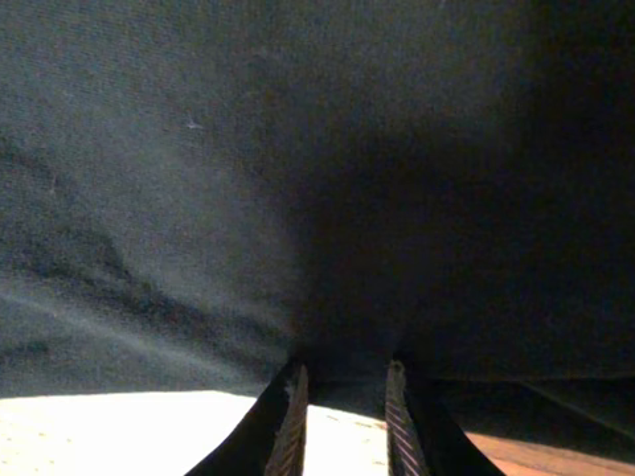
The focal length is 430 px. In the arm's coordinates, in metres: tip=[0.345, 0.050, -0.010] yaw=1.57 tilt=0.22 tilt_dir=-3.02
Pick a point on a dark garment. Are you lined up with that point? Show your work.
Dark garment: at (343, 183)
Going straight down, the gripper lands at: (345, 390)
Offset right in the image ≈ 0.000 m
Offset up in the image ≈ 0.047 m
Image right, in the arm's axes = (cos(yaw), sin(yaw)) = (cos(1.57), sin(1.57)) = (0.001, 1.000)
Image up, in the arm's axes = (-sin(yaw), cos(yaw)) = (-1.000, 0.001)
Move = offset right × image right + offset up × image up = 0.000 × (0.001, 1.000) + 0.047 × (-1.000, 0.001) = (-0.047, 0.000) m
Goal = tip + move = (0.345, 0.050) + (-0.047, 0.000) = (0.298, 0.050) m
Distance to move = √((-0.047)² + 0.000²) = 0.047 m
Lined up (within 0.02 m)? 0.047 ≥ 0.02, so no
